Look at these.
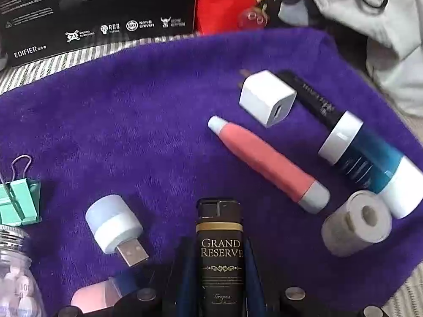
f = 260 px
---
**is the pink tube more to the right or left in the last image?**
right

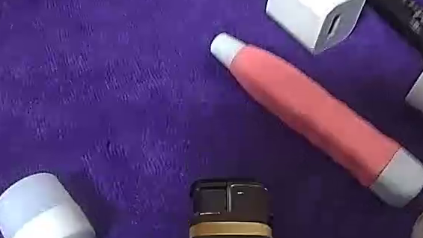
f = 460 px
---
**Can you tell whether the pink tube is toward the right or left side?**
right

